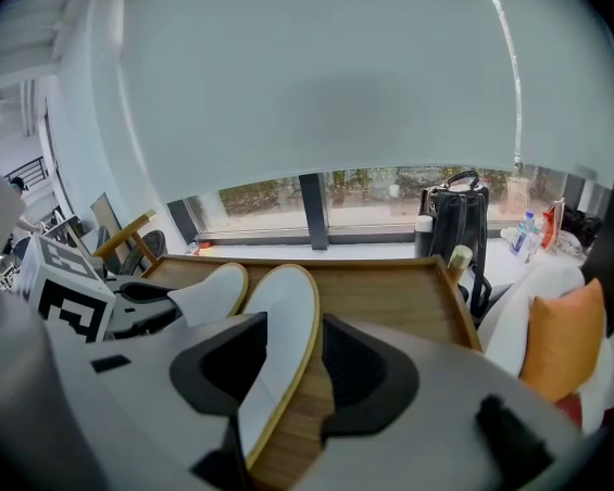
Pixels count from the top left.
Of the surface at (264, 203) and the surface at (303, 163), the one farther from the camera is the surface at (264, 203).
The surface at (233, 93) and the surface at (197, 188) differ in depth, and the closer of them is the surface at (233, 93).
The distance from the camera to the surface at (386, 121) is 39.2 centimeters.
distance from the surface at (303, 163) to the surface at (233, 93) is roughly 36.5 centimeters
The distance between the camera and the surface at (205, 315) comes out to 19.3 centimeters.
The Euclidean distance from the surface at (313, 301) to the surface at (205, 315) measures 14.8 centimeters.
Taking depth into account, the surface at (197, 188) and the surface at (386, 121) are 82.1 centimeters apart.
